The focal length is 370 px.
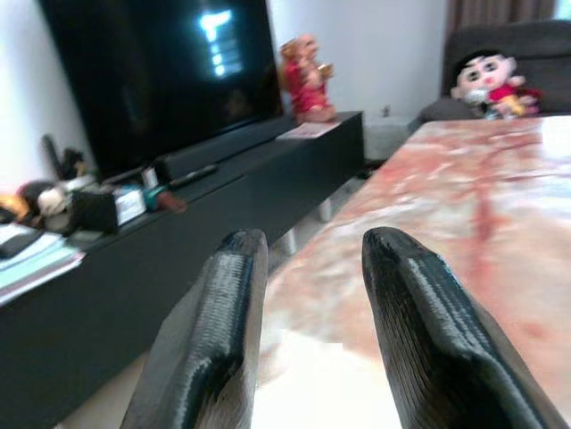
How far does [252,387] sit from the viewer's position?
0.234 ft

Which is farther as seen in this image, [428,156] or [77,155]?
[77,155]

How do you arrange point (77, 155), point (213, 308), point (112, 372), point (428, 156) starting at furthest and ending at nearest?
point (77, 155) → point (112, 372) → point (428, 156) → point (213, 308)

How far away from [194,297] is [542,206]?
15.42 inches

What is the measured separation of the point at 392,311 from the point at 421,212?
0.327m

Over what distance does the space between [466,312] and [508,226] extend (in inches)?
12.44

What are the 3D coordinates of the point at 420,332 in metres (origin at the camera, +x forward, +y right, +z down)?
(0.062, 0.023, 0.021)

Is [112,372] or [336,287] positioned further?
[112,372]

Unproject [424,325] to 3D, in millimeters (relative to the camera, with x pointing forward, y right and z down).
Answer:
(61, 23, 19)

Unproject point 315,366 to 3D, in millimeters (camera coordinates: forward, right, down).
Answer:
(206, 17, 88)

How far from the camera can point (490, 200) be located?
379mm

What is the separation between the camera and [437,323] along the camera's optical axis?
5.9 cm

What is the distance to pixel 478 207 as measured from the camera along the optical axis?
1.213 ft

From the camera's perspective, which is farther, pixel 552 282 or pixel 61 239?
pixel 61 239

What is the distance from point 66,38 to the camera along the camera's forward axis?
880mm

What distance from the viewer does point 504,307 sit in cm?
23.4

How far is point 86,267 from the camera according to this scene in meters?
0.760

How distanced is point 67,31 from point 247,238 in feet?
3.427

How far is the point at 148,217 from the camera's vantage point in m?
0.882

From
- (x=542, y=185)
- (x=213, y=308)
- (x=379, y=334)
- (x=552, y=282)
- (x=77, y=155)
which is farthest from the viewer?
(x=77, y=155)

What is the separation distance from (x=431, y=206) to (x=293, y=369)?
0.835ft

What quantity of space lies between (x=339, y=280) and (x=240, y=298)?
23.5cm

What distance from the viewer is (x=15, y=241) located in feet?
2.307
